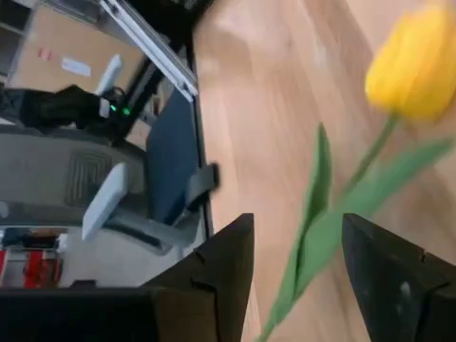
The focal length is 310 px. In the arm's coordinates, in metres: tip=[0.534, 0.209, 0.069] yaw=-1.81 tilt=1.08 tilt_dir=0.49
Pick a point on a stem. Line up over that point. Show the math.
Stem: pixel (304, 242)
Where the gripper would land: (396, 240)
Gap right in the picture ≈ -0.034 m
Gap up in the picture ≈ 0.001 m
Picture right, in the arm's axes = (cos(yaw), sin(yaw)) = (cos(-1.81), sin(-1.81)) = (-0.237, -0.972)
Picture up, in the arm's axes = (-sin(yaw), cos(yaw)) = (0.972, -0.237)
Move = gap right × picture right + gap up × picture up = -0.034 × (-0.237, -0.972) + 0.001 × (0.972, -0.237) = (0.009, 0.033) m
New position = tip + move = (0.534, 0.209) + (0.009, 0.033) = (0.543, 0.242) m
Distance to move = √(0.009² + 0.033²) = 0.034 m
Lined up before moving (within 0.02 m)? 0.034 ≥ 0.02, so no
